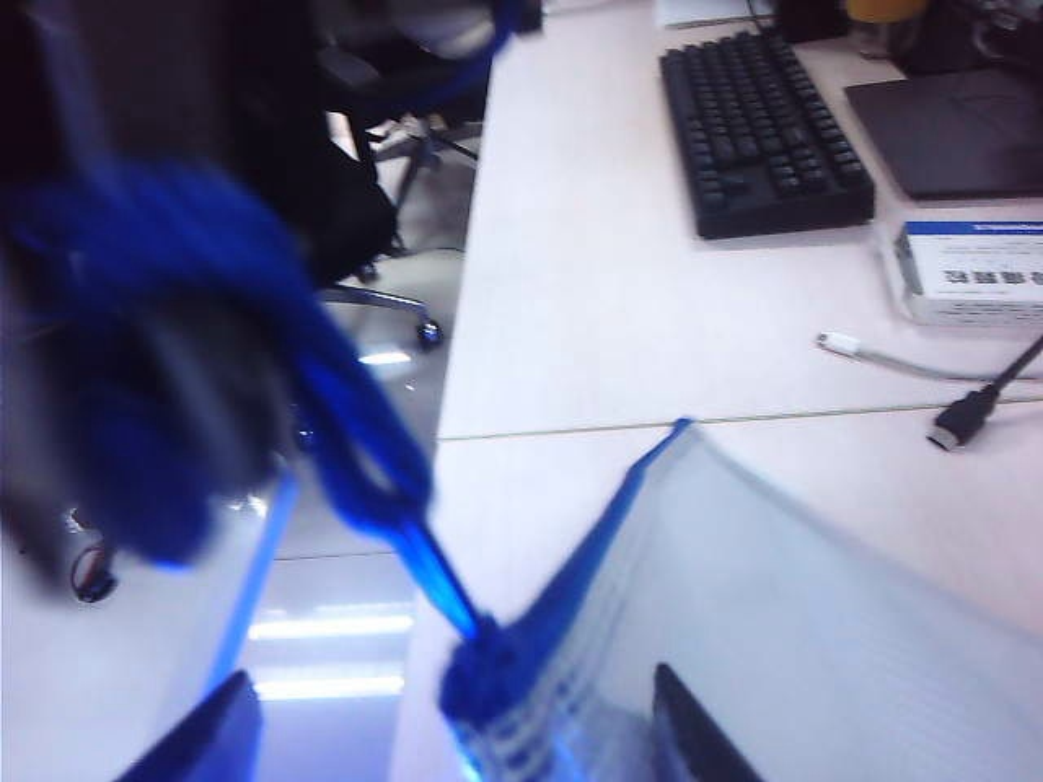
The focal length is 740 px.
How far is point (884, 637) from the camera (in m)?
0.348
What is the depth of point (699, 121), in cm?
70.7
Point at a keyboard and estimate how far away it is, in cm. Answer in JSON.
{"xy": [773, 166], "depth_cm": 61.6}
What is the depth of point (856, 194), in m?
0.574
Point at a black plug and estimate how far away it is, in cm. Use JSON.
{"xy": [962, 419], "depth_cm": 42.3}
